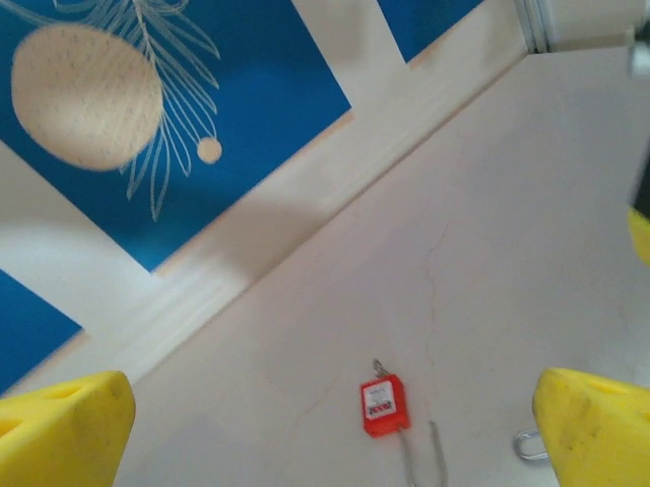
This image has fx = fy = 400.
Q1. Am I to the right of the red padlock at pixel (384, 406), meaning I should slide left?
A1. no

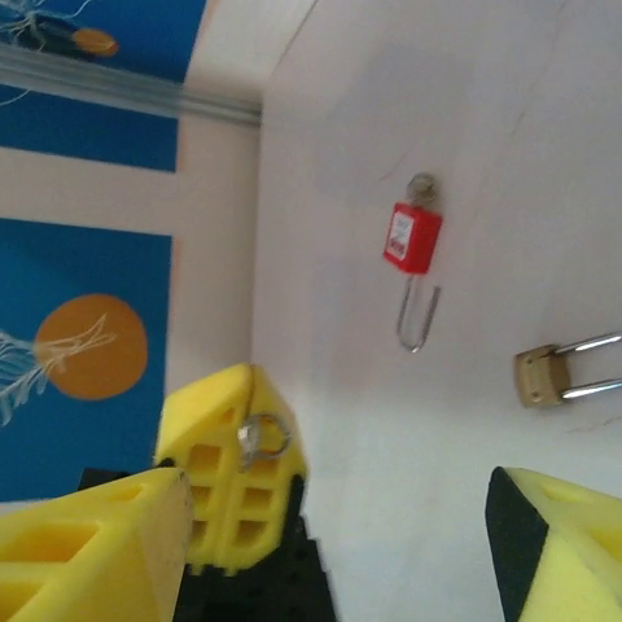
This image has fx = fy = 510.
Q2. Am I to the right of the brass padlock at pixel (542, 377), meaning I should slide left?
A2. no

